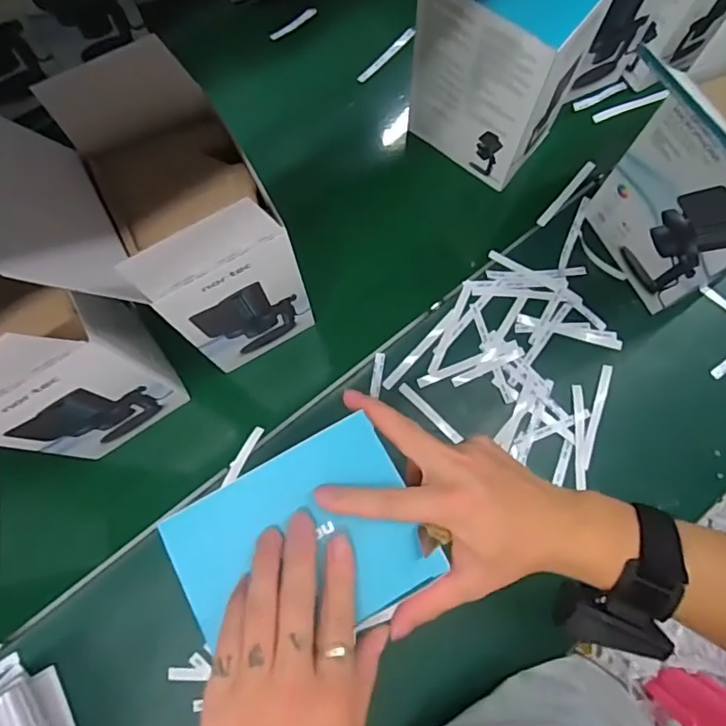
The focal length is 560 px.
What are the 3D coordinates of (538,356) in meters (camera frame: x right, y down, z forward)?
(0.196, -0.008, 0.616)

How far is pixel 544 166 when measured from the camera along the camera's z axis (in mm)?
740

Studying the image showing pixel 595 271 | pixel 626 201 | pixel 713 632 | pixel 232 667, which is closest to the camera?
pixel 232 667

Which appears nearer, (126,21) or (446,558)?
(446,558)

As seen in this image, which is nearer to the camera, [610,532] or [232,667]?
[232,667]

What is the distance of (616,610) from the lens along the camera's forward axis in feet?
1.19

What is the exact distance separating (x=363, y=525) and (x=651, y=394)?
409 millimetres

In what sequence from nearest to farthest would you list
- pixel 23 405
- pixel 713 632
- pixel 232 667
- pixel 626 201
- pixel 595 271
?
pixel 232 667 → pixel 713 632 → pixel 23 405 → pixel 626 201 → pixel 595 271

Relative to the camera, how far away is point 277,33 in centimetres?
74.1

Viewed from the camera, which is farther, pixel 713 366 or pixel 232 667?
pixel 713 366

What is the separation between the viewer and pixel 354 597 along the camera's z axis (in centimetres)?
34.2

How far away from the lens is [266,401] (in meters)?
0.74

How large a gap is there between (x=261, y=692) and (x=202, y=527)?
101 millimetres

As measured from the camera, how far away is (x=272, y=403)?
744 millimetres

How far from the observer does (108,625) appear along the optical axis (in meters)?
0.57

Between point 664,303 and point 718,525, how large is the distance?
91.3 centimetres

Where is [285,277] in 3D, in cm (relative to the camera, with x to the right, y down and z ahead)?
(-6.9, -7.7, 49.7)

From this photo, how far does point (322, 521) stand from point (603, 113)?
2.074 feet

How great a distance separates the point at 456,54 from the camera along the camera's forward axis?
538mm

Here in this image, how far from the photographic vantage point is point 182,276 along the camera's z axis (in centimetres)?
39.8

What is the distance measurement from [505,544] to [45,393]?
1.128 feet

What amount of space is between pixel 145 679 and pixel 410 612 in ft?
1.16

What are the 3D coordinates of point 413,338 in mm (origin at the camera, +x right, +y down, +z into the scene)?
(57, -28, 626)
